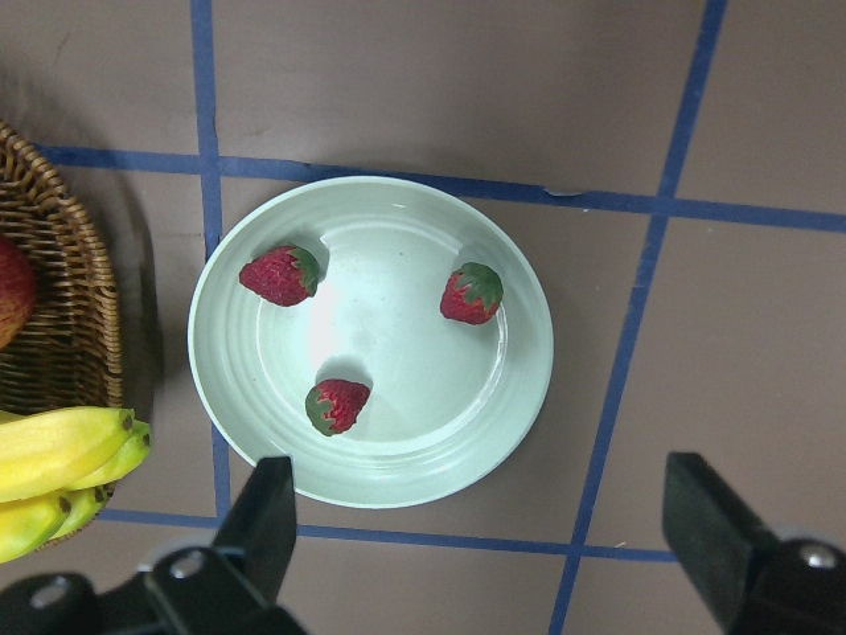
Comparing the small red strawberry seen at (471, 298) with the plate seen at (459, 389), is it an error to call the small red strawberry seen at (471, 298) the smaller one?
no
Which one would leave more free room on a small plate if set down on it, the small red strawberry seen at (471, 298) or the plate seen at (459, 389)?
the small red strawberry
